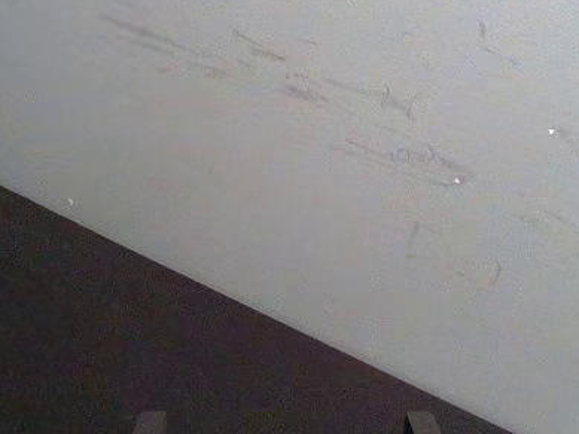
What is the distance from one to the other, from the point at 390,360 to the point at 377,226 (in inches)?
4.23

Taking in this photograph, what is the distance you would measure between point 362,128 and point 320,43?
2.41 inches

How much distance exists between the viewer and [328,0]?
1.238 ft

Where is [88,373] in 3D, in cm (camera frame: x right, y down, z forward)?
(-11.5, 9.0, 32.5)

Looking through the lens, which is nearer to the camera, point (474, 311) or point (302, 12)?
point (302, 12)

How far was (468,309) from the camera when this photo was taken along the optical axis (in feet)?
1.375

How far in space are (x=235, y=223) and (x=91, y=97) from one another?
0.144m

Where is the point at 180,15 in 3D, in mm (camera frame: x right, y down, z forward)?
(-74, -137, 402)

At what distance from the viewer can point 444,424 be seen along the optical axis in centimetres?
39.9

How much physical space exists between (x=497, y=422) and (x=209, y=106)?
1.045ft

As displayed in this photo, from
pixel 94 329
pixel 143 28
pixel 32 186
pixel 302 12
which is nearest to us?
pixel 94 329

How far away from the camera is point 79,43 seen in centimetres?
42.5

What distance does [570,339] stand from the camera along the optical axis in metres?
0.409

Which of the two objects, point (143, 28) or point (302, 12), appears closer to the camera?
point (302, 12)

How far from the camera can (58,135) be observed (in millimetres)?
453

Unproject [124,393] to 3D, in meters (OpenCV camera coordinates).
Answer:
(-0.094, 0.100, 0.323)

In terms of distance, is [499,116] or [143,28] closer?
[499,116]

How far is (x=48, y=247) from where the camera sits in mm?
412

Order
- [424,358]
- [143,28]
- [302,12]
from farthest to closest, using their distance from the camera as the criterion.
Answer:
[424,358]
[143,28]
[302,12]

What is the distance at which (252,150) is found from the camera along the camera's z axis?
1.379ft

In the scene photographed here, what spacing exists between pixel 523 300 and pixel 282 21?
0.249 metres

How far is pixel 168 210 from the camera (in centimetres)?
45.1

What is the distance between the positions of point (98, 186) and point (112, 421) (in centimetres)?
21.2
